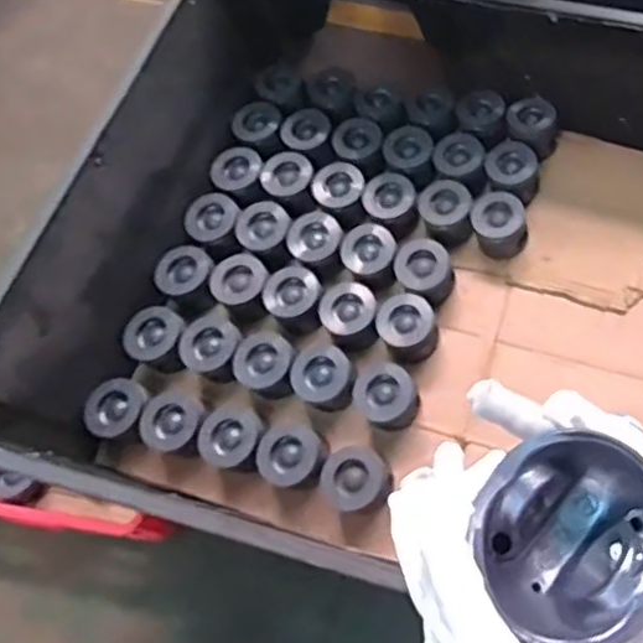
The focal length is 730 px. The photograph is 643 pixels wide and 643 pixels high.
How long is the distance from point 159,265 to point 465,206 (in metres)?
0.488

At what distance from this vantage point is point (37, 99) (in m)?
1.946

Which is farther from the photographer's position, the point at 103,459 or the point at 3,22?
the point at 3,22

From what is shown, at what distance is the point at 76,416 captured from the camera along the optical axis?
3.959 ft

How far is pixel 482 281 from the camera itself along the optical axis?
1153 millimetres

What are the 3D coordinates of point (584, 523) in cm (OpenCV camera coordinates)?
(12.4, 9.4, 34.0)

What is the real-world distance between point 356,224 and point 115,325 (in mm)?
400

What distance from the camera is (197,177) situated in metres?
1.267

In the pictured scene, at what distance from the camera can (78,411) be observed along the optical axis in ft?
3.969

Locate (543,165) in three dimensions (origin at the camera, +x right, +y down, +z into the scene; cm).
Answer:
(36.2, -25.8, 113.4)

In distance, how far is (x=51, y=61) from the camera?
6.452 ft

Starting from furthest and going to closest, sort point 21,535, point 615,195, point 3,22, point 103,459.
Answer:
point 3,22 > point 21,535 > point 103,459 > point 615,195

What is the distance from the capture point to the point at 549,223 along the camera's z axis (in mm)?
1136

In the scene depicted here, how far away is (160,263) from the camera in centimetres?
124.1

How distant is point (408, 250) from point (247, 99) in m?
0.425

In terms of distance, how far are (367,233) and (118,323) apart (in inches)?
16.22

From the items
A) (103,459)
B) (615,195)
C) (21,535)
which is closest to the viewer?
(615,195)

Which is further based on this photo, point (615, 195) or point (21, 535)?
point (21, 535)

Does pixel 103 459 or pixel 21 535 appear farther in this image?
pixel 21 535

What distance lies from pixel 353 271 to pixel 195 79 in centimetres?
38.6

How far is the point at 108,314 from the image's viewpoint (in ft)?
4.137

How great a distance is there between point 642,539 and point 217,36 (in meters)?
1.085

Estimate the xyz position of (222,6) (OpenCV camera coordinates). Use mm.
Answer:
(-149, -500, 1166)
